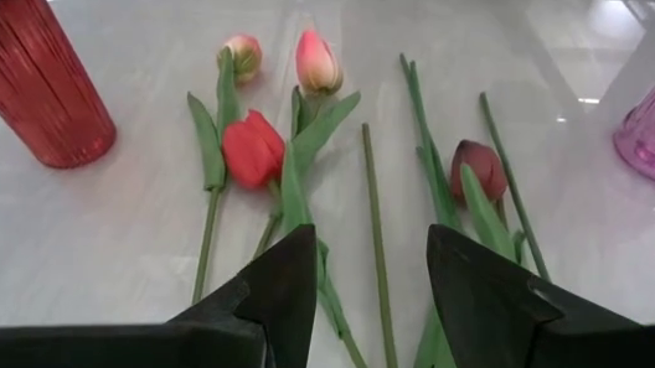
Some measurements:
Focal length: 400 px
Distance from pixel (210, 259) to pixel (594, 115) (millimetres)?
Measured point to point, pixel (594, 115) and pixel (210, 259) are 296 millimetres apart.
Of pixel (504, 364) and pixel (395, 118), is the latter farther from the camera? Answer yes or no.
yes
What's the depth of pixel (594, 115) in this frame (millimetres)?
The distance from the camera to pixel (594, 115) is 300 millimetres.
What distance separates pixel (210, 259) from the camera (millimetres)?
From where the picture was taken, pixel (210, 259) is about 226 millimetres away.
please estimate depth for pixel (409, 174)
(in millimetres)
As far as I can tell, pixel (409, 174) is 264 millimetres from the camera.
What distance is pixel (578, 180) from the camera at (millimetres)?
Looking through the camera, pixel (578, 180) is about 262 millimetres away.
Let me know the depth of pixel (88, 232). (in millimetres)
The camera is separated from pixel (88, 232) by 236 millimetres.
